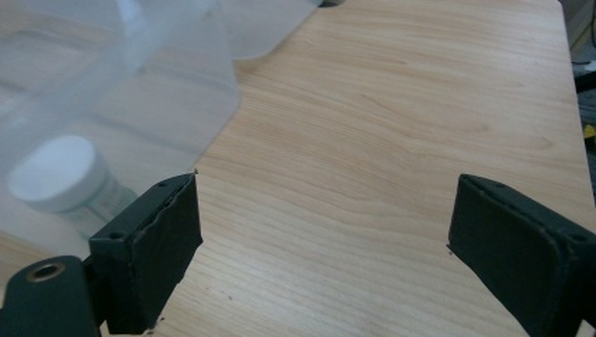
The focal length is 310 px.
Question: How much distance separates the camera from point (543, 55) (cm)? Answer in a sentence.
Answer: Point (543, 55) has a depth from the camera of 28.4 cm.

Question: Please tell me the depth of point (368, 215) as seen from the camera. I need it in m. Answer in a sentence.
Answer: Relative to the camera, point (368, 215) sits at a depth of 0.191 m.

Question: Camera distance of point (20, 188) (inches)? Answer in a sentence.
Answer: The camera sees point (20, 188) at a depth of 4.7 in.

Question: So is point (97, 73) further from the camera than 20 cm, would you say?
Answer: No

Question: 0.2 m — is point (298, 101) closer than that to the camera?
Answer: No

